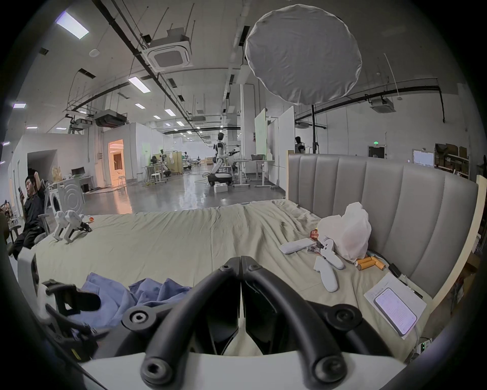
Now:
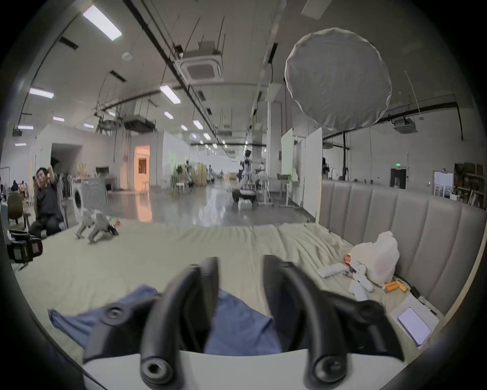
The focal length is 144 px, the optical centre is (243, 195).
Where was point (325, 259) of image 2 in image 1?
[290, 234]
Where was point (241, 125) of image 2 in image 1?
[214, 109]
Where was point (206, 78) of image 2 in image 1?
[175, 65]
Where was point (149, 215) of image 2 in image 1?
[129, 210]
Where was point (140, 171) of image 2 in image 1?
[116, 167]
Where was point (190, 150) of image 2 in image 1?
[164, 139]
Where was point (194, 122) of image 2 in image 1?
[166, 110]
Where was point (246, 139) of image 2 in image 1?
[220, 123]
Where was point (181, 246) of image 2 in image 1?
[147, 233]
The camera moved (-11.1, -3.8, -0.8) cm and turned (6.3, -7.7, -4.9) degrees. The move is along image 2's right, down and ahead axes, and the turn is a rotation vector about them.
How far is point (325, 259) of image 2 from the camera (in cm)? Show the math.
In image 1: (290, 234)
Lens distortion: too large to triangulate
Estimated depth ≈ 55.3 cm
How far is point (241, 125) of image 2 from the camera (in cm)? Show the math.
In image 1: (214, 109)
Lens distortion: too large to triangulate
Estimated depth ≈ 754.0 cm
